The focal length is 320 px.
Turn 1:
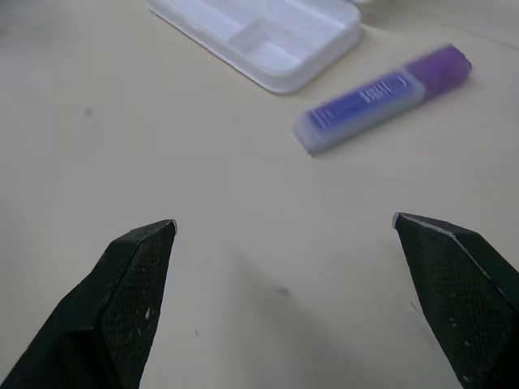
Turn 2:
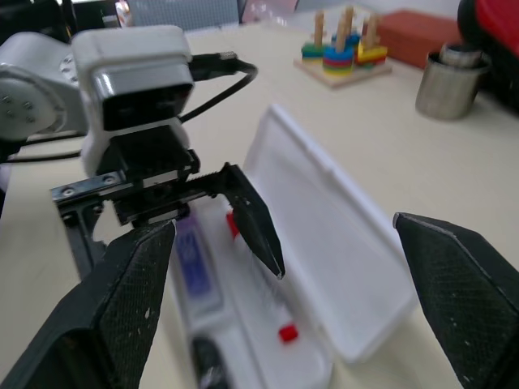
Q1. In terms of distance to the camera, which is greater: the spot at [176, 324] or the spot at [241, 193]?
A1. the spot at [176, 324]

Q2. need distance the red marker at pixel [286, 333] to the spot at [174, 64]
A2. 183 millimeters

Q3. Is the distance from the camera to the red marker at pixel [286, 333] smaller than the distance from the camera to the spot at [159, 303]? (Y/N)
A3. N

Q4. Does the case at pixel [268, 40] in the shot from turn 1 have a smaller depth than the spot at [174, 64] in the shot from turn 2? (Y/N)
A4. N

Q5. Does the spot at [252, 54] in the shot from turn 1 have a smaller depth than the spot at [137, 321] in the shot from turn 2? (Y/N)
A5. N

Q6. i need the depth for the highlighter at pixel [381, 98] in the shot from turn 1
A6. 191 millimeters

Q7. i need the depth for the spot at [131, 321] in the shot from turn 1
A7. 67 millimeters

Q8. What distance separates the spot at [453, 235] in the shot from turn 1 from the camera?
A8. 74 millimeters

